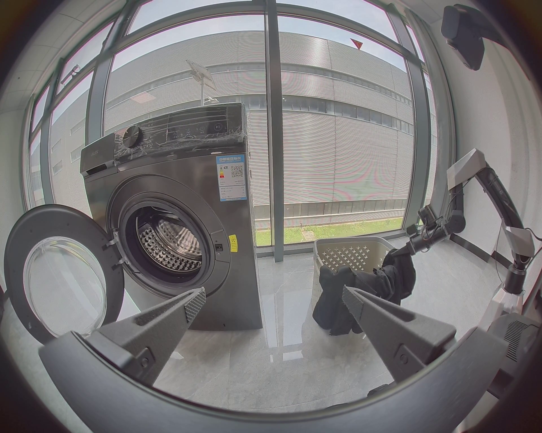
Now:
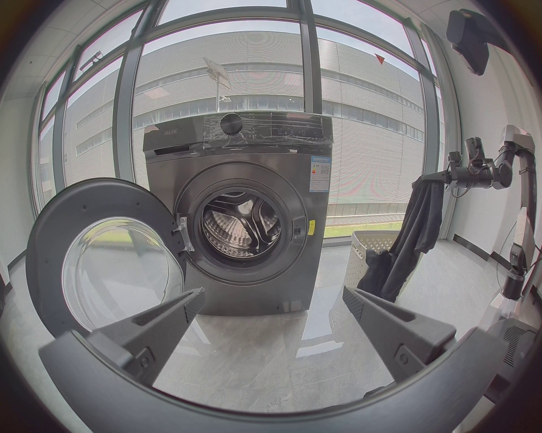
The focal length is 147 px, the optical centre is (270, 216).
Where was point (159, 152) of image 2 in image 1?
[90, 173]
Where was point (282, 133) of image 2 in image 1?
[177, 136]
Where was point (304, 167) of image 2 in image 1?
[210, 171]
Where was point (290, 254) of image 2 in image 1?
[218, 271]
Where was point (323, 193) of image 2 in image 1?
[240, 201]
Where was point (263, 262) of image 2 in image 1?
[193, 278]
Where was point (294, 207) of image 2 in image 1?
[208, 219]
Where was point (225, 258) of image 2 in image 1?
[162, 271]
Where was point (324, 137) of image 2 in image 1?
[229, 131]
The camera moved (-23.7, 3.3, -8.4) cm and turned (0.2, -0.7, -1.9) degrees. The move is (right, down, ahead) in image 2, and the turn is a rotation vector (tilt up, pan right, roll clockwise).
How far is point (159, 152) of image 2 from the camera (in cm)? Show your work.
In image 1: (90, 173)
Lens distortion: too large to triangulate
Estimated depth ~ 35.5 cm
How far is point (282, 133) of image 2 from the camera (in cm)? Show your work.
In image 1: (177, 136)
Lens distortion: too large to triangulate
Estimated depth ~ 36.9 cm
